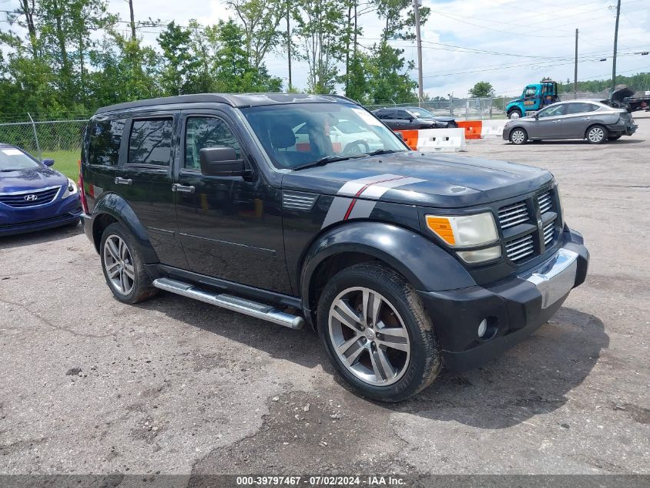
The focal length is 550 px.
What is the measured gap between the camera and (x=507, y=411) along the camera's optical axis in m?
3.29

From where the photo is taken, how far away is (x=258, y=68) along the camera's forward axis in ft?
144

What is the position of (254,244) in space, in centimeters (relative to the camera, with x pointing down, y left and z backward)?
(1, 52, -409)

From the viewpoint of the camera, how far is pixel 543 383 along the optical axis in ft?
11.8

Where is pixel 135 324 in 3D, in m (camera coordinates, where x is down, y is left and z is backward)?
(0.74, 1.74, -5.05)

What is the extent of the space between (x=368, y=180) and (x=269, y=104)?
138 centimetres

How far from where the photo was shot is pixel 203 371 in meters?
4.04

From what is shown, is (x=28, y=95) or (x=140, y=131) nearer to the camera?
(x=140, y=131)

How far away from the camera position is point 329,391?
3660 mm

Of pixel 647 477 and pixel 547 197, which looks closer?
pixel 647 477

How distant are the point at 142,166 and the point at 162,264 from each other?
2.96 ft

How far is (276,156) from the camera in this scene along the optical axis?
4043mm

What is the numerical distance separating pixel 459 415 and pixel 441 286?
2.74ft

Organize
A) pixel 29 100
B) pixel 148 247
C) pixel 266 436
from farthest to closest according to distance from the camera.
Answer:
pixel 29 100 → pixel 148 247 → pixel 266 436

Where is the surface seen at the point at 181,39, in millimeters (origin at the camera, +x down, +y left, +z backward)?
(-12844, 9038, -34587)

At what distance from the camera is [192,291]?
4.68 meters

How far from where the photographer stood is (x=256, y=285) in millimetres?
4230

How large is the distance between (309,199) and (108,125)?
2.96m

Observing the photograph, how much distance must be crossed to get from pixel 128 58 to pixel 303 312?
1325 inches

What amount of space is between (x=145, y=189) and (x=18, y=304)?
214 centimetres

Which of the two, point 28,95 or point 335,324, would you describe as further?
point 28,95

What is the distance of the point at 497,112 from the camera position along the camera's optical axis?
43103mm

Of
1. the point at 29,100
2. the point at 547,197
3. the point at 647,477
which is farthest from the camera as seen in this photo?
the point at 29,100
